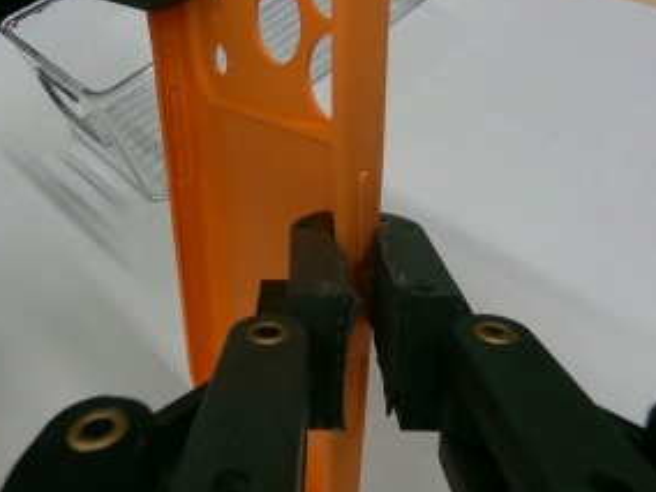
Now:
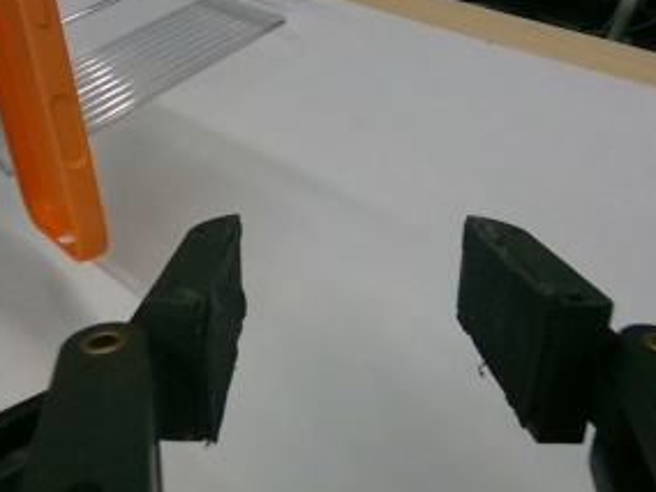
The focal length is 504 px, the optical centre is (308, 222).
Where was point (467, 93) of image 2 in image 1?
out of view
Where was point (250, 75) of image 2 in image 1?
[403, 67]
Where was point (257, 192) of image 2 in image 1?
[445, 229]
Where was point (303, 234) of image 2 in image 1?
[515, 289]
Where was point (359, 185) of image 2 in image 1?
[571, 222]
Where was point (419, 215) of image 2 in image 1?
out of view
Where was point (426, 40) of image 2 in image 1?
[612, 17]
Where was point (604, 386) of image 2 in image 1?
on the gripper
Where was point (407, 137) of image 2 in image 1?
[618, 154]
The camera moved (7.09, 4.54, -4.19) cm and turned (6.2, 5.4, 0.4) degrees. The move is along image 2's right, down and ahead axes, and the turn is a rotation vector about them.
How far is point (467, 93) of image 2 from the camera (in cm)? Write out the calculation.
Same point in image 1: out of view, so can't triangulate
Estimated depth: about 34.0 cm
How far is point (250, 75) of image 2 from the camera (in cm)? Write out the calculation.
Same point in image 1: (403, 67)
Lens distortion: small
Without the rotation = (403, 67) rotated by (-6.2, -5.4, -0.4) degrees = (352, 126)
Parallax in x = 352 - 250 = 102 px
Pixels from centre = 352 - 308 = 44 px
Depth = (focal length * move right - pixels from centre * move ahead) / parallax = (504 * 7.09 - 44 * (-4.19)) / 102 = (3573.36 - (-184.36)) / 102 = 3757.72 / 102 = 36.8 cm
